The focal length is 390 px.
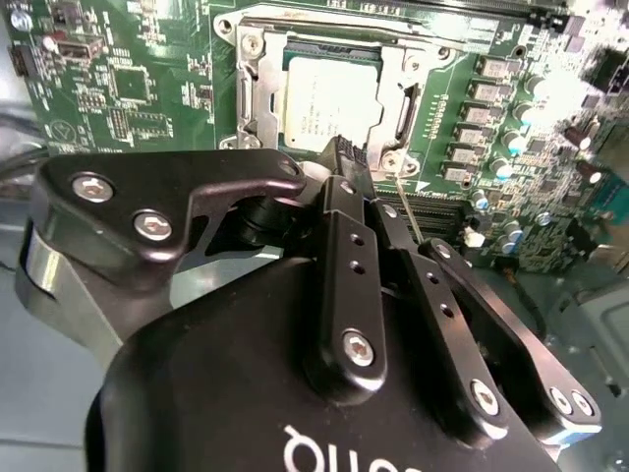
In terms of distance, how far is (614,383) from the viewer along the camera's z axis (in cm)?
16.9

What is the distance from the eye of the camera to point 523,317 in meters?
0.217

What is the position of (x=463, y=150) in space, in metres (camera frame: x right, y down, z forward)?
(0.074, -0.041, 0.190)

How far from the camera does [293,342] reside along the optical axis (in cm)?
7.2

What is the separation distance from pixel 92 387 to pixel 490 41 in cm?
22.6

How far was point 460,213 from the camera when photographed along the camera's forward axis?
0.213m

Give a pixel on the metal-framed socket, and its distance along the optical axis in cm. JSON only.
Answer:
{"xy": [257, 88], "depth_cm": 17.5}

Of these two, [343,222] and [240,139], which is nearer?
[343,222]

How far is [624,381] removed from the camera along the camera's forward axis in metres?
0.165

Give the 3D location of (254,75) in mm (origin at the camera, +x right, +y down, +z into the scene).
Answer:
(-26, -71, 173)

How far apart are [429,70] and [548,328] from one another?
15.1 centimetres

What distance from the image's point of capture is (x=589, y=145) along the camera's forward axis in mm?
192

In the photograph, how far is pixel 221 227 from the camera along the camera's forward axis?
0.114m

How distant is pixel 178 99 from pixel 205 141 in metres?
0.023

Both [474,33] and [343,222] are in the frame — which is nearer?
[343,222]

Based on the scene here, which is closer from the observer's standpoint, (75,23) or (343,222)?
(343,222)

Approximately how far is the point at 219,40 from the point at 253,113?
3.4cm

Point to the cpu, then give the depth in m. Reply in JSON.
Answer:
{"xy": [329, 98], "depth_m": 0.175}

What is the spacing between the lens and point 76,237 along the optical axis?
0.227 ft
